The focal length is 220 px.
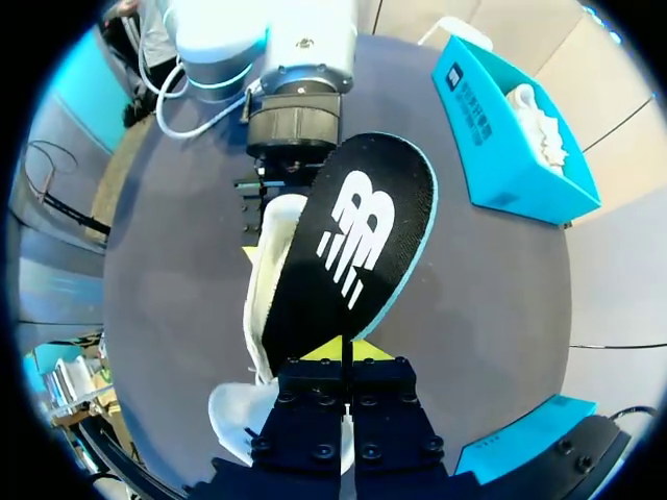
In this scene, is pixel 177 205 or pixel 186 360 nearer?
pixel 186 360

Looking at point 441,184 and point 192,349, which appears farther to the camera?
point 441,184

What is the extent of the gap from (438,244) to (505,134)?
0.609 ft

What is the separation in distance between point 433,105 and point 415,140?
0.424 feet

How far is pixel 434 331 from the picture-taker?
10.07 inches

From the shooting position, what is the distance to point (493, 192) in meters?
0.26

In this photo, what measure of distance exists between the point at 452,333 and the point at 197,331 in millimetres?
335

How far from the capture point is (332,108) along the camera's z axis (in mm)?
147

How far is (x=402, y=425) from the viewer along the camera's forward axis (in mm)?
54

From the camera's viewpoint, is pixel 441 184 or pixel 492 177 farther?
pixel 441 184

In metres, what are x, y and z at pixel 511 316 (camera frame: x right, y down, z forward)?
(0.262, 0.097, 0.273)

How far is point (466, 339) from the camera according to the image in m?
0.26

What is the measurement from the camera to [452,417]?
0.23 metres

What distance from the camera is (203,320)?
22.5 cm

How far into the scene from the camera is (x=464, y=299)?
0.27 m

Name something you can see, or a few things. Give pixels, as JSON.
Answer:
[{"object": "insole", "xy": [360, 245]}, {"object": "shoe", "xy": [269, 275]}]

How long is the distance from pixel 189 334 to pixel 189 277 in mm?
76

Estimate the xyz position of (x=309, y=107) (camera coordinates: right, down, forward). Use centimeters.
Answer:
(-2.5, -9.5, 11.6)
